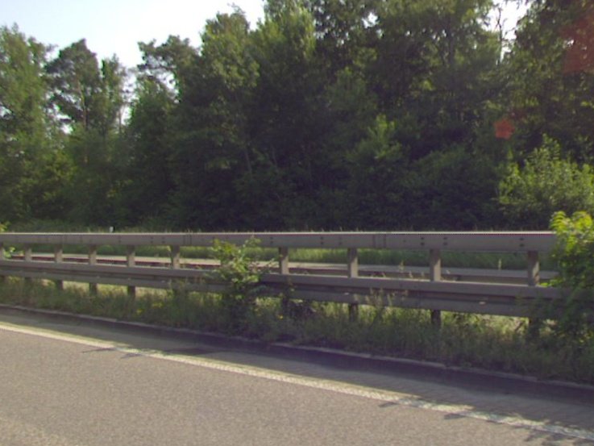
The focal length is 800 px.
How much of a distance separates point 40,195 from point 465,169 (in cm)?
5005

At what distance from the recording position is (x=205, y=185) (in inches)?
2093

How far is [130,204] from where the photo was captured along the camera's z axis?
70952 millimetres

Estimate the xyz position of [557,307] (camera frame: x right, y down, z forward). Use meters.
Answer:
(2.50, 0.79, 7.50)

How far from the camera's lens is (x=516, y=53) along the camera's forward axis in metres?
69.5

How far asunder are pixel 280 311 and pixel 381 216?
3188 cm

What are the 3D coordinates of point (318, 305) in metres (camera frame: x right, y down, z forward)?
(0.29, 0.98, 9.99)

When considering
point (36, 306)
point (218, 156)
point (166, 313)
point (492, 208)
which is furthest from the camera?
point (218, 156)

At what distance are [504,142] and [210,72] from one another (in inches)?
722

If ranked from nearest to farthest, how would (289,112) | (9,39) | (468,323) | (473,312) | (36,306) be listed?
(473,312)
(468,323)
(36,306)
(289,112)
(9,39)

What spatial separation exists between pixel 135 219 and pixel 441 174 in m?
35.2

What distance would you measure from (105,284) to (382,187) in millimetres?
30482

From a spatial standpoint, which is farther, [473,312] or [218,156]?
[218,156]

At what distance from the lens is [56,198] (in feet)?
250

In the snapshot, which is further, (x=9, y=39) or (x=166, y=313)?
(x=9, y=39)

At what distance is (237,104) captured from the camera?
50087 millimetres

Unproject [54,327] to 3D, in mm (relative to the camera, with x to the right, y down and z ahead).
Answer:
(-3635, 1536, 12837)

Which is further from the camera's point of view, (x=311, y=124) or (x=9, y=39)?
(x=9, y=39)

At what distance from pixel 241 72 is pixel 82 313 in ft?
124

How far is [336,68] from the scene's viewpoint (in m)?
52.8

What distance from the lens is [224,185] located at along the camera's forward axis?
171 ft

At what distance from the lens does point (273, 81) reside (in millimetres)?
51828

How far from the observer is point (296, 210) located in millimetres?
50475
